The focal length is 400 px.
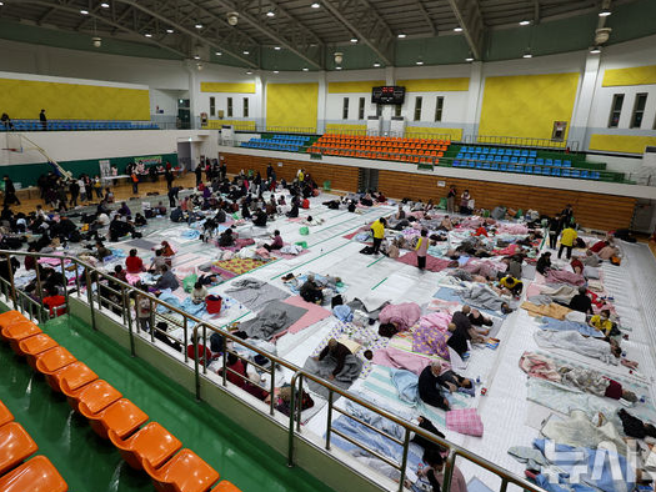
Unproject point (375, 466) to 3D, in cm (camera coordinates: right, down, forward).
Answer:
(62, 293, 548)

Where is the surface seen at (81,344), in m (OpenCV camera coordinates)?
(-3.69, 1.46, 5.88)

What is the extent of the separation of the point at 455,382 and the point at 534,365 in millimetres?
1935

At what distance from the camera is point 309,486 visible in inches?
161

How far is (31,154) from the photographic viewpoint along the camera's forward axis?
2193 cm

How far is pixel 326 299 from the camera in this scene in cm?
1072

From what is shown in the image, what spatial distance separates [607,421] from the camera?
6677 mm

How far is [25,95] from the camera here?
23.0 metres

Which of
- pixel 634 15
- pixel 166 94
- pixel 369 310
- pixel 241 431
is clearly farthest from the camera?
pixel 166 94

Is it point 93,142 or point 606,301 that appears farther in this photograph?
point 93,142

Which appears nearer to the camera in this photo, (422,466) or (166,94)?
(422,466)

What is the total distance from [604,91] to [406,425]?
2393 centimetres

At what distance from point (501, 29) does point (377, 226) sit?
58.7 ft

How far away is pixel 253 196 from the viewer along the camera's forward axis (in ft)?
73.9

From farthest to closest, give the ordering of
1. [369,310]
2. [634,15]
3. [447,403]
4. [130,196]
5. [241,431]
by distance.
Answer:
1. [130,196]
2. [634,15]
3. [369,310]
4. [447,403]
5. [241,431]

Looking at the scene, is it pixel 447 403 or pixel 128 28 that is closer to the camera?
pixel 447 403

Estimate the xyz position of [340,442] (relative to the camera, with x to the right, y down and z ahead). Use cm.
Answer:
(17, 287, 598)

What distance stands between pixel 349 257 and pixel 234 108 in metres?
26.2

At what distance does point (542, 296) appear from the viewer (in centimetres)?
1145

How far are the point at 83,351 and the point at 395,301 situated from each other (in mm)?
7614

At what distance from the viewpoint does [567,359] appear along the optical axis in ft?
28.7

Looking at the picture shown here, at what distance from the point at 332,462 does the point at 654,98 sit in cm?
2281

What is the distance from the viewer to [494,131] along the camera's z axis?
1016 inches
